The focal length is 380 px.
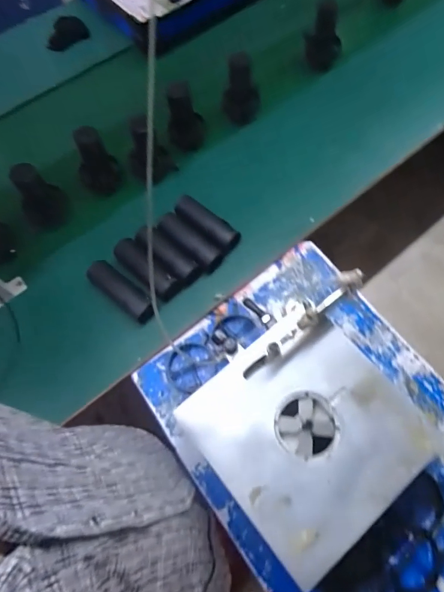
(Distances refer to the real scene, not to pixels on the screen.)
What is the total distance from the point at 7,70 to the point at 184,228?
3.370ft

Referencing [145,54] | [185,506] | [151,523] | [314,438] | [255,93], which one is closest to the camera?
[151,523]

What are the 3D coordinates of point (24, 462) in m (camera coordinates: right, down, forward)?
(-0.163, 0.138, 0.325)

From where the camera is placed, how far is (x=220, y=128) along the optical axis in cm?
102.6

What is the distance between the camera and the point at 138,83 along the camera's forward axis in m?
1.199

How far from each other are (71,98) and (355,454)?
1162 millimetres

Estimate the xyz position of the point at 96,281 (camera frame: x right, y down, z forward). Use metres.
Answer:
(-0.272, -0.033, 0.833)

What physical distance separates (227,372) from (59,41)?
4.110 ft

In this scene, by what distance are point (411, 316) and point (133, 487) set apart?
148.1 cm

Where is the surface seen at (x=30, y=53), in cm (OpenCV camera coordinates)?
(-63.3, -80.6, 125.9)

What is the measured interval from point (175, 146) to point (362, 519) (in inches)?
33.17

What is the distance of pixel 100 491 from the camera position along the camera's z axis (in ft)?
1.279

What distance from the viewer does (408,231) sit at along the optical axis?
5.378 ft

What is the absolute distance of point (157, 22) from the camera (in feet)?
3.595

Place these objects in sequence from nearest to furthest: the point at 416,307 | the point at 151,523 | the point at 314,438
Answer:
the point at 151,523
the point at 314,438
the point at 416,307

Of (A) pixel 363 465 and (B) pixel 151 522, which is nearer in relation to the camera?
(B) pixel 151 522

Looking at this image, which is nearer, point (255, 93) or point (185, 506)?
point (185, 506)

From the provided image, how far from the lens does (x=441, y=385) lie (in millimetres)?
756

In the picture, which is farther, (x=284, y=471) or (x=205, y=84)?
(x=205, y=84)

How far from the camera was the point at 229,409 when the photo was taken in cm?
62.0

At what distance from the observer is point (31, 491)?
308mm

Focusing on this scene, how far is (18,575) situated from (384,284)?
1.624 m

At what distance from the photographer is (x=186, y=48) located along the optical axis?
116.9 cm
